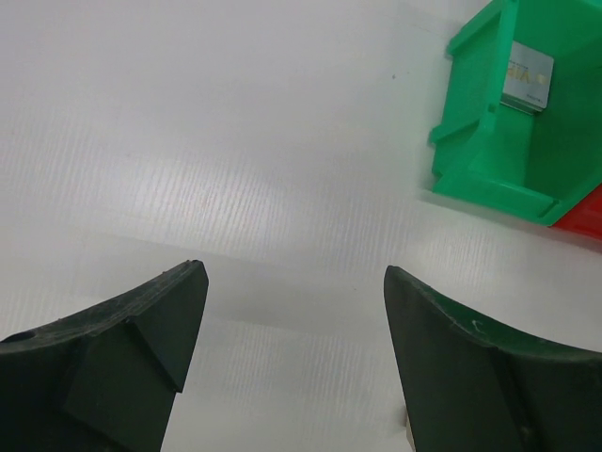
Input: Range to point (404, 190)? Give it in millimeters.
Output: Approximately 330 mm.
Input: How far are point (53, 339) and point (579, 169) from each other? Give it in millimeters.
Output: Approximately 367 mm.
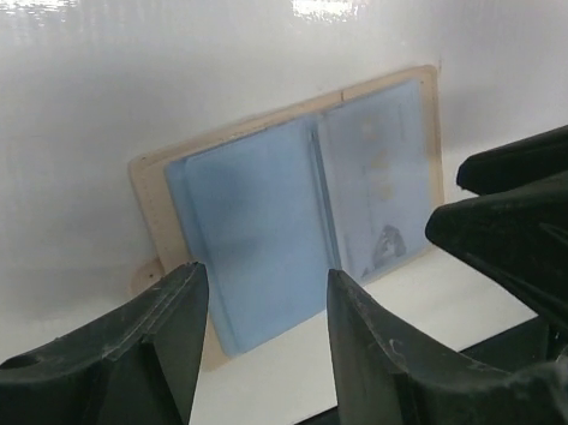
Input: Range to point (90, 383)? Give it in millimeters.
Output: Approximately 62 mm.
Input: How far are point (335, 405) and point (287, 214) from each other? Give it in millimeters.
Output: Approximately 130 mm.
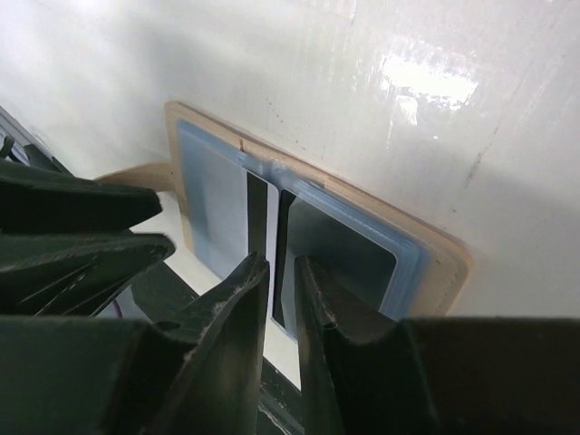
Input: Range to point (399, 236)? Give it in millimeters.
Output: Approximately 122 mm.
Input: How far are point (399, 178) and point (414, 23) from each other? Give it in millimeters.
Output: Approximately 46 mm.
